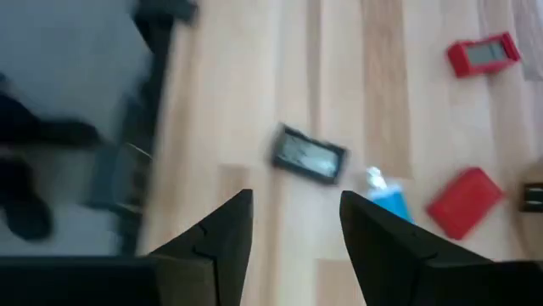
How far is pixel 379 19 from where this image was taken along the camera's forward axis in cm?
28.9

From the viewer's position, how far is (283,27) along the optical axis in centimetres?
27.4

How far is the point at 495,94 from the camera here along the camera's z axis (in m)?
0.282

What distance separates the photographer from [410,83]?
0.274 m

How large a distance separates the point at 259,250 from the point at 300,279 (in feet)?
0.132

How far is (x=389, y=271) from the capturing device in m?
0.070

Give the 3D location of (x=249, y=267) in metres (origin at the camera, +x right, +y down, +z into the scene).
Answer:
(-0.018, 0.089, 0.218)

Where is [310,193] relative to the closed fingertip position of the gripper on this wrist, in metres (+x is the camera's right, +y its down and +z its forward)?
(0.023, 0.015, 0.128)

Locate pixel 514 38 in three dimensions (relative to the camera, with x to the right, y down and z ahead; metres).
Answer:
(0.267, -0.127, 0.302)

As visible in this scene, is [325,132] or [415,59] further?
[415,59]

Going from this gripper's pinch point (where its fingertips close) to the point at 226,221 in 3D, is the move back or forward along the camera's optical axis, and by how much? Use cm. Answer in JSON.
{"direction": "back", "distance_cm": 3.3}

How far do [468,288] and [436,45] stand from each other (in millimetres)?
312

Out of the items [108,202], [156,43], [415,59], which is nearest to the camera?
[108,202]

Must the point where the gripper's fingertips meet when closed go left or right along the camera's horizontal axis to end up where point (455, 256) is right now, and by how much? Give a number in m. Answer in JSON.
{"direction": "right", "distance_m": 0.029}

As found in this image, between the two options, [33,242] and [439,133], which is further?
[439,133]

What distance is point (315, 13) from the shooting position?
0.925 feet

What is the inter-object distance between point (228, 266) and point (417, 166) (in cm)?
23.5

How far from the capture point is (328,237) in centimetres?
23.0

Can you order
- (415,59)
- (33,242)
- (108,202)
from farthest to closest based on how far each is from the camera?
(415,59) > (33,242) > (108,202)

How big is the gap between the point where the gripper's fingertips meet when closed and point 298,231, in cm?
12.8

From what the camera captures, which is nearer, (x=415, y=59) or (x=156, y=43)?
(x=156, y=43)

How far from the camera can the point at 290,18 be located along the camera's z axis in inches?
10.92

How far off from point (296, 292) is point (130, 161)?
0.524 feet

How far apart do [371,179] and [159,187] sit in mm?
180

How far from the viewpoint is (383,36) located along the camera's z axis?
11.19 inches

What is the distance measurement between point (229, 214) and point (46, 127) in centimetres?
23.4

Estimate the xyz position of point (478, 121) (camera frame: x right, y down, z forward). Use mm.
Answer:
(204, -32, 272)
